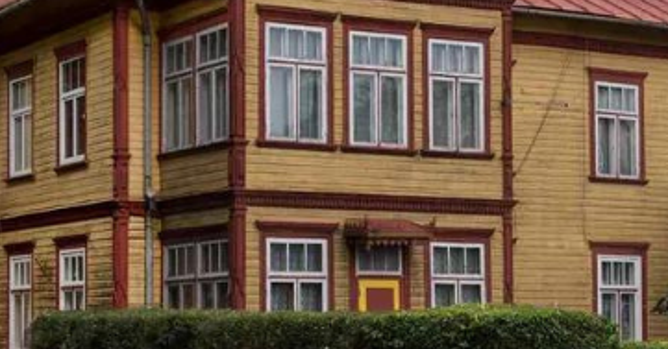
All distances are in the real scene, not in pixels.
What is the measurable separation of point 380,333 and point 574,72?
1262cm

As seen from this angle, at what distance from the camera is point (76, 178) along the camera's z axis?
29167mm

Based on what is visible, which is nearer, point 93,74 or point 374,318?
point 374,318

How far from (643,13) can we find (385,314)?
14.0 metres

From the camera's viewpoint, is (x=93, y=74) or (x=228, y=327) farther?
(x=93, y=74)

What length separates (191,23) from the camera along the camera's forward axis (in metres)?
26.7

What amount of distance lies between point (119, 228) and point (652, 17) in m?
10.7

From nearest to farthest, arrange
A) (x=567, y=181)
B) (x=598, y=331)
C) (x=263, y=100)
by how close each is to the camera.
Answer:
(x=598, y=331), (x=263, y=100), (x=567, y=181)

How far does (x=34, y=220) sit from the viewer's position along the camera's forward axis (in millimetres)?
30747

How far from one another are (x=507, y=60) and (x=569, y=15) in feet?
9.53

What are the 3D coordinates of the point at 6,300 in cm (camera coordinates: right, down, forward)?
(-601, 231, 3178)

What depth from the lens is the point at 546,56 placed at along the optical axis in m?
30.4

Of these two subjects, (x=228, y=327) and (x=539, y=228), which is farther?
(x=539, y=228)

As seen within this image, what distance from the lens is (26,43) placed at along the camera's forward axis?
31.4 meters

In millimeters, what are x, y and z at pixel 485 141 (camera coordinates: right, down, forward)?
(2411, -530, 27595)

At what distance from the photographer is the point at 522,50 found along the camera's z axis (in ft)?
98.7

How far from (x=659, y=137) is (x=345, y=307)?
8.41m

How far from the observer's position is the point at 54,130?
30064 millimetres

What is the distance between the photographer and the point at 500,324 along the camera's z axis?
59.9 ft

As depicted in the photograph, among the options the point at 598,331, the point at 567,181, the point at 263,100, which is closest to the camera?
the point at 598,331

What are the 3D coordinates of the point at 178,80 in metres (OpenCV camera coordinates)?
(-2.46, -1.49, 27.35)

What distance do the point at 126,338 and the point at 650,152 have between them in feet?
39.6

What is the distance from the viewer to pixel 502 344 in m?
18.3
